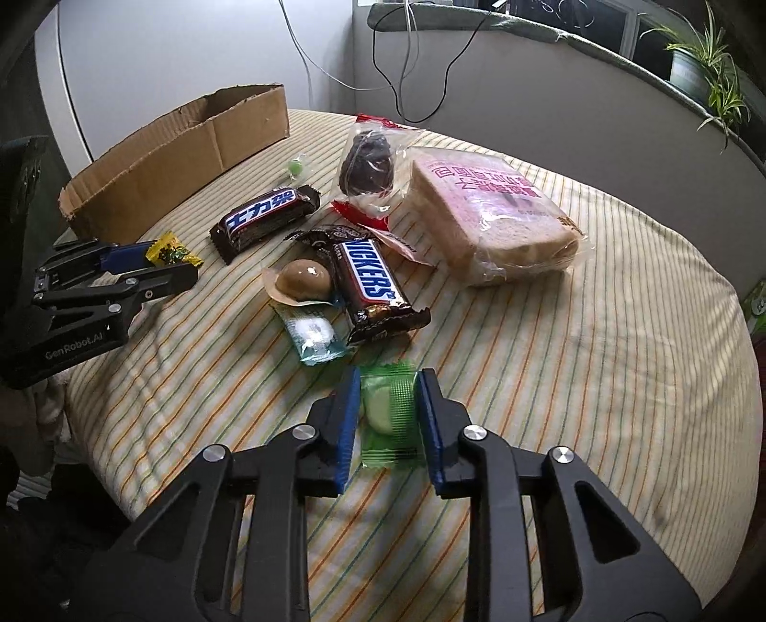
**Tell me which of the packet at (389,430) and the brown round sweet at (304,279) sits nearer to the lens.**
The packet

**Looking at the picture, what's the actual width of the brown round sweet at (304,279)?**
2.7 cm

